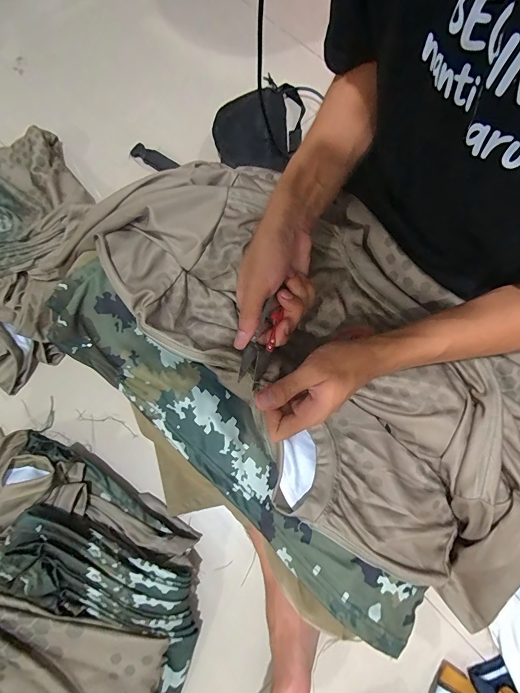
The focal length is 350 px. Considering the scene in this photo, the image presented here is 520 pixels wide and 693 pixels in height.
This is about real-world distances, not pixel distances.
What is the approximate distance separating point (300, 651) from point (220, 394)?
305 mm

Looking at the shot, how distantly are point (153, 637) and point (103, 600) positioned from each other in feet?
0.232

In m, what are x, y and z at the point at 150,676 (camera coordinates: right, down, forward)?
(-0.123, 0.371, 0.398)

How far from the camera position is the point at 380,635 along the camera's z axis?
1.122 feet

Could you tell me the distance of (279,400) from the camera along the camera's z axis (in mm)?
319

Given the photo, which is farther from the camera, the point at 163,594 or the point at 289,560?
the point at 163,594

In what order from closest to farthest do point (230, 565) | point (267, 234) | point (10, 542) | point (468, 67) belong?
point (468, 67)
point (267, 234)
point (10, 542)
point (230, 565)

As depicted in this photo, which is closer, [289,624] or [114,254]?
[114,254]

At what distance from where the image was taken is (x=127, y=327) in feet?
1.274

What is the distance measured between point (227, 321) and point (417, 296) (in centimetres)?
21.8

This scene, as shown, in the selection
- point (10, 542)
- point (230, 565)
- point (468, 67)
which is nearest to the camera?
point (468, 67)

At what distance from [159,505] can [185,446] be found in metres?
0.161

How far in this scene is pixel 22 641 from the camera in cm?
38.5

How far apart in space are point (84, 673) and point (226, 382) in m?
0.368

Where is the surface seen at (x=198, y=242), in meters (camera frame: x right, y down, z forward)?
(-0.063, -0.106, 0.359)

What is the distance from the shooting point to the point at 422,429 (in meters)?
0.368

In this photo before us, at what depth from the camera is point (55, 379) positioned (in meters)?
0.565

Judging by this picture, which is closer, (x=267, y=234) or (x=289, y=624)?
(x=267, y=234)

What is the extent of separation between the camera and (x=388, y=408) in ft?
1.269

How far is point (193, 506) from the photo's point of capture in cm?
50.4

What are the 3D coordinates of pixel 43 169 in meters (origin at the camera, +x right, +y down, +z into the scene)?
(-0.377, -0.309, 0.615)

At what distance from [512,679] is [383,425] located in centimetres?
37.6

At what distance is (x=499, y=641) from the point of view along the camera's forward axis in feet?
1.529
